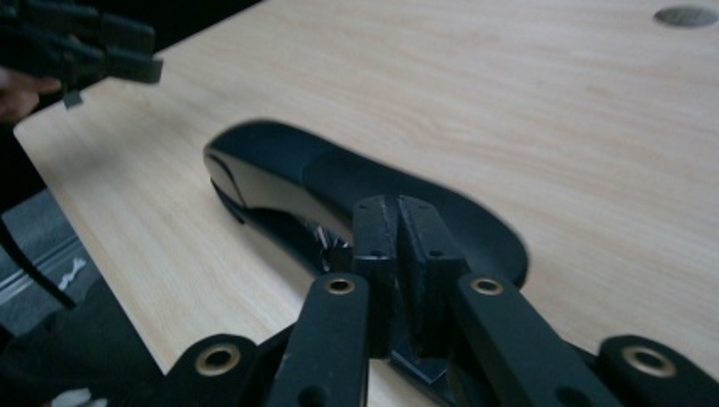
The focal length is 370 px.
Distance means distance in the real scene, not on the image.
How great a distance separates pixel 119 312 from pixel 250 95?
0.802 ft

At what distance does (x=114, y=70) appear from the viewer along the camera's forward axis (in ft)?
0.958

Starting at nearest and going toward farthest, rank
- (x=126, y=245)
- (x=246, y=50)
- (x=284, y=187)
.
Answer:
(x=284, y=187) → (x=126, y=245) → (x=246, y=50)

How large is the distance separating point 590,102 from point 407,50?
0.637ft

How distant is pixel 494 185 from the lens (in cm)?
24.8

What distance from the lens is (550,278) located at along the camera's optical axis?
0.196m

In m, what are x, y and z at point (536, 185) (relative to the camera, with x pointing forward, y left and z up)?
(0.242, -0.117, 0.011)

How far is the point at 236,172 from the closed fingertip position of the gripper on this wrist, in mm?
130

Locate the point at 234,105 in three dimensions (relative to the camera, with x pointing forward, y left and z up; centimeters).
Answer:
(38.7, 13.0, 10.2)

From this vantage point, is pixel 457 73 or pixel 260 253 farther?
pixel 457 73

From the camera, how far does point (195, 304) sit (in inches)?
8.83

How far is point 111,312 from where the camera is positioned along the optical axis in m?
0.327

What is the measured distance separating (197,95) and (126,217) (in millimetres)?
184

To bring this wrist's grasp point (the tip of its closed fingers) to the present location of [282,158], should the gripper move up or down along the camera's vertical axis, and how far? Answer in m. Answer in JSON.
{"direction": "up", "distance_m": 0.028}

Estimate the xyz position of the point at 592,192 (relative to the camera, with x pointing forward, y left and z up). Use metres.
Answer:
(0.230, -0.147, 0.007)

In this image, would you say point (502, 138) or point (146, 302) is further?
point (502, 138)

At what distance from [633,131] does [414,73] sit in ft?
0.632

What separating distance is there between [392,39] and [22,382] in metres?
0.468

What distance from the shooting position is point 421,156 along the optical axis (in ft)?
0.920

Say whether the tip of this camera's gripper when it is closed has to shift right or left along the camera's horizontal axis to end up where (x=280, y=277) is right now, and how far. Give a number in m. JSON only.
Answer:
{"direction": "left", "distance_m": 0.057}

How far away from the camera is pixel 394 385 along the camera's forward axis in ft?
0.568

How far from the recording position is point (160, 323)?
0.219 m

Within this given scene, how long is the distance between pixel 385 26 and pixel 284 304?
14.97 inches

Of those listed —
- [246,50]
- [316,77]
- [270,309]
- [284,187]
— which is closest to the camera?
[284,187]

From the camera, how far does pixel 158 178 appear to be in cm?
32.0

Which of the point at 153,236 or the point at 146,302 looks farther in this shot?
the point at 153,236

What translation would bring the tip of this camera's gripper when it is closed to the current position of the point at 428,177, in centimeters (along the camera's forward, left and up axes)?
(15.3, -4.1, 2.5)
